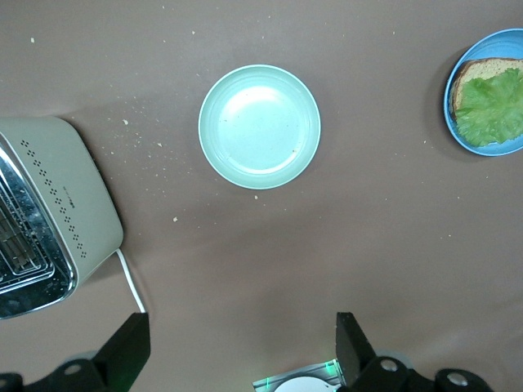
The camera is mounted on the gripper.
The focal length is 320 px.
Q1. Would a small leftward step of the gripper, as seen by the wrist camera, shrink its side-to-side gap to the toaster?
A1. yes

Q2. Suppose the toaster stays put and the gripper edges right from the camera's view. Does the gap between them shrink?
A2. no

